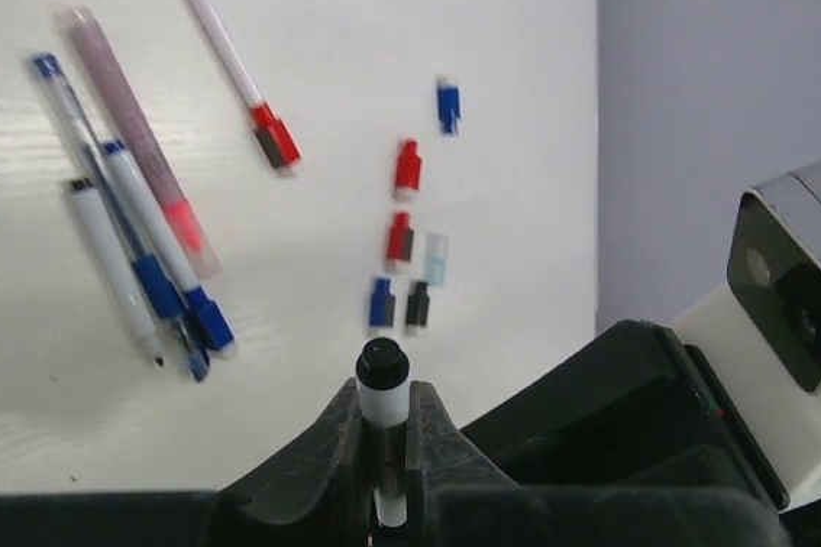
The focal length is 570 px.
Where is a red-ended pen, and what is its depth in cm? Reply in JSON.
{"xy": [271, 132], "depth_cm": 29.0}
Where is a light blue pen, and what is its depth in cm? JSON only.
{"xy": [162, 294], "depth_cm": 25.6}
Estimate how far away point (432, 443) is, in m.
0.096
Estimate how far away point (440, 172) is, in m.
0.418
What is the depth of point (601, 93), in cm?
69.2
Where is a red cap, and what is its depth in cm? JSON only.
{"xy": [410, 164], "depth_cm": 37.6}
